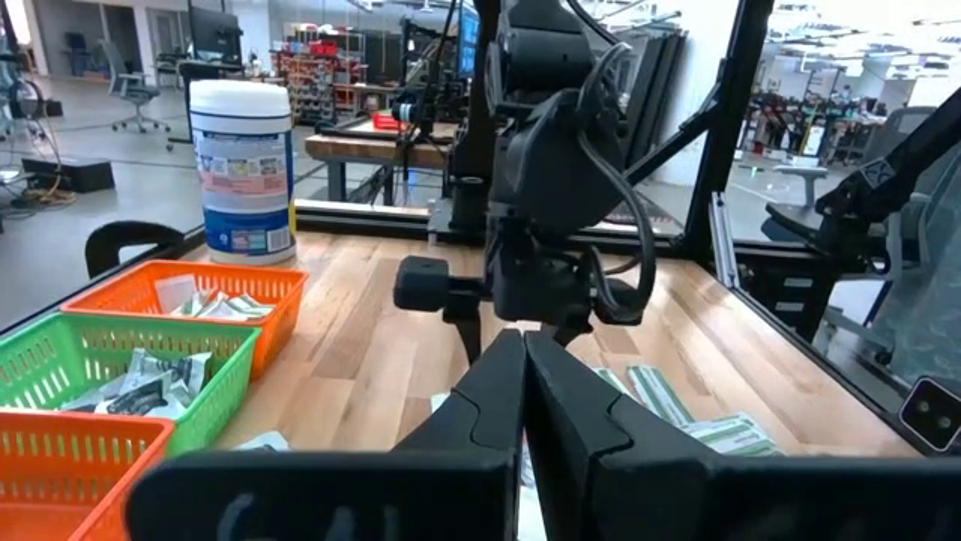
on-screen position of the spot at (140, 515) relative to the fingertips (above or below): Below.
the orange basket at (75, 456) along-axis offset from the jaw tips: 11.5 cm.
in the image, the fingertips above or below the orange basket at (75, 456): Above.
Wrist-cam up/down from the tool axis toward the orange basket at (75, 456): Down.
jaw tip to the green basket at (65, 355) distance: 41.2 cm.
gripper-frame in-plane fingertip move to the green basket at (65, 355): Left 32.5 cm and down 12.4 cm.
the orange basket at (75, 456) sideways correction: Left 23.3 cm.
